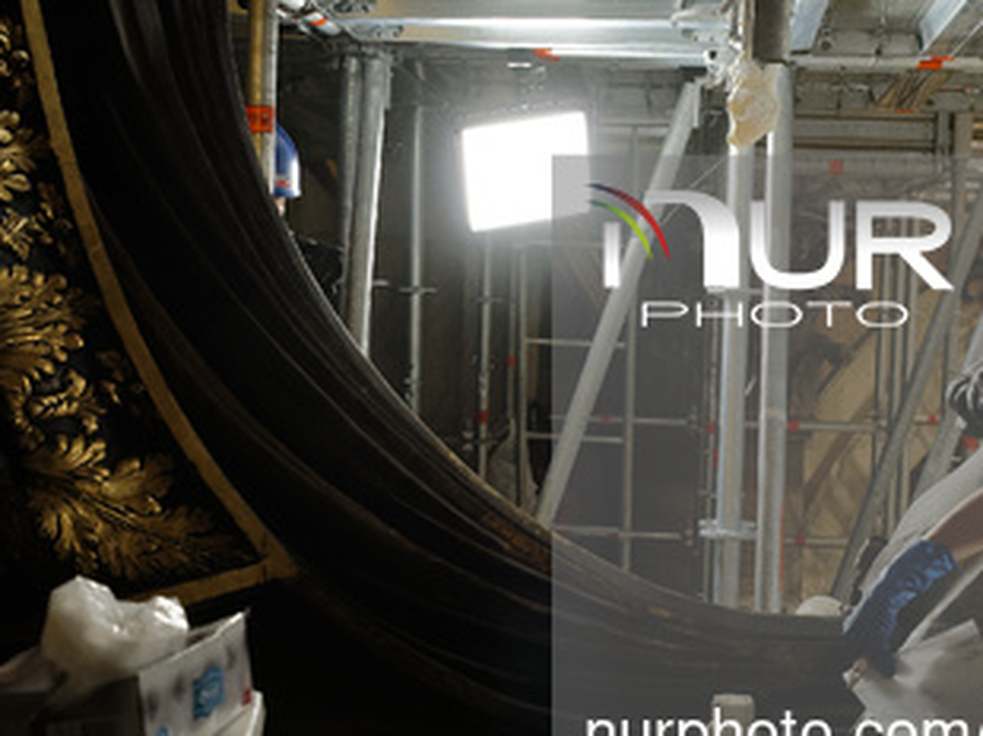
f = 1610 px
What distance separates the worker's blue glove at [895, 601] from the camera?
73.4 inches
